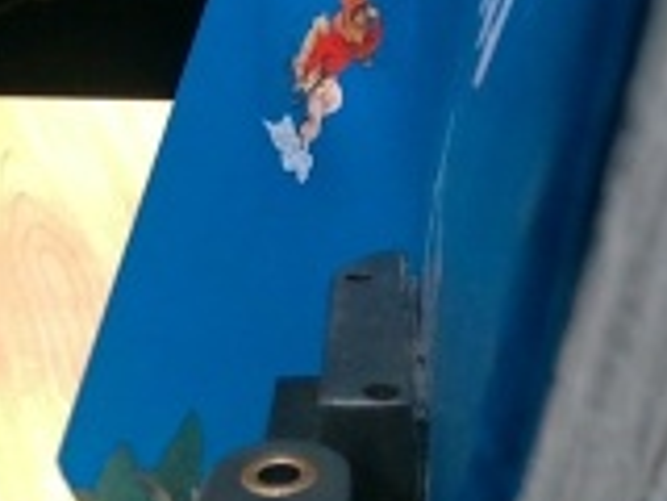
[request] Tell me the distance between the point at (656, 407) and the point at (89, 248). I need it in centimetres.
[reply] It's about 41.8 centimetres.
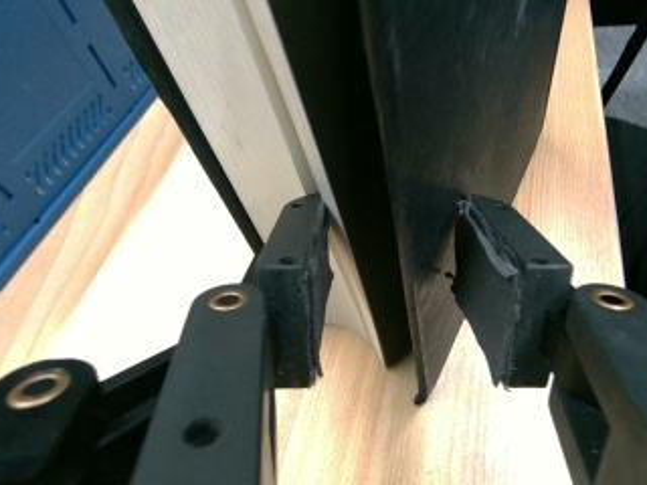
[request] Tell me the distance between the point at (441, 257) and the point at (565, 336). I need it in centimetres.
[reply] It's about 3.7 centimetres.
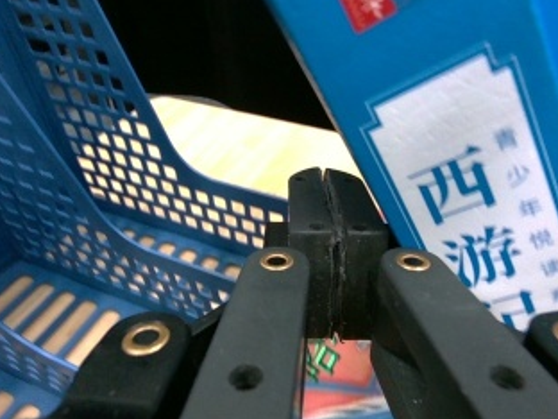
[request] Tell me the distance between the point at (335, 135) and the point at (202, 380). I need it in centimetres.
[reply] It's about 50.1 centimetres.
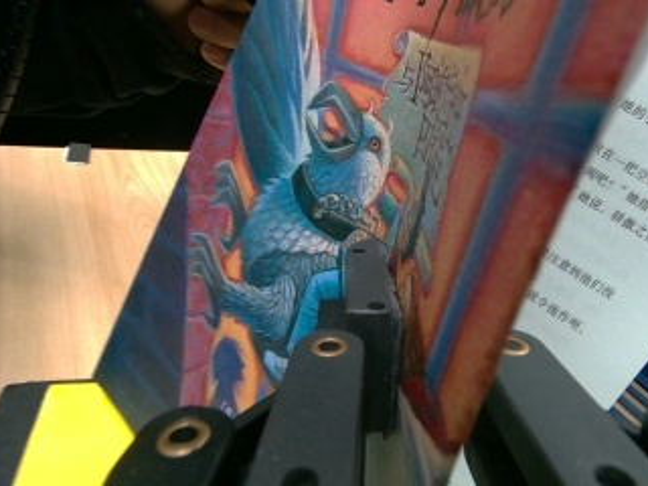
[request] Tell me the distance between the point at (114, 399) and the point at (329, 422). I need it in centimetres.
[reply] It's about 19.5 centimetres.
